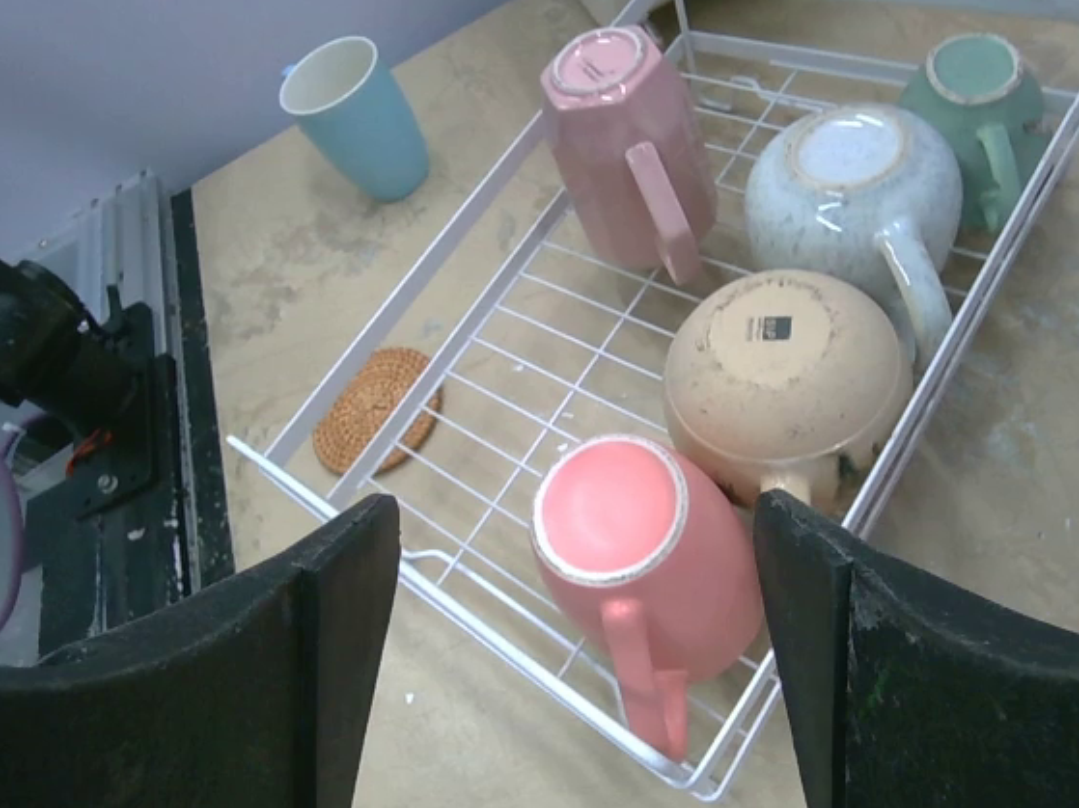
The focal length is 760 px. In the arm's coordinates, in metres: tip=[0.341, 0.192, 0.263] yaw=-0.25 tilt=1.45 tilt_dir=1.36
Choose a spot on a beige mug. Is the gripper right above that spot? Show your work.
Beige mug: pixel (786, 386)
Where the gripper would land: (746, 726)
Offset right in the image ≈ 0.043 m
Offset up in the image ≈ 0.093 m
Image right, in the arm's axes = (cos(yaw), sin(yaw)) = (cos(-0.25), sin(-0.25)) = (0.969, -0.247)
Image up, in the arm's axes = (-sin(yaw), cos(yaw)) = (0.247, 0.969)
Move = offset right × image right + offset up × image up = 0.043 × (0.969, -0.247) + 0.093 × (0.247, 0.969) = (0.065, 0.079) m
New position = tip + move = (0.341, 0.192) + (0.065, 0.079) = (0.406, 0.271) m
Distance to move = √(0.065² + 0.079²) = 0.102 m
Lined up (within 0.02 m)? 0.102 ≥ 0.02, so no
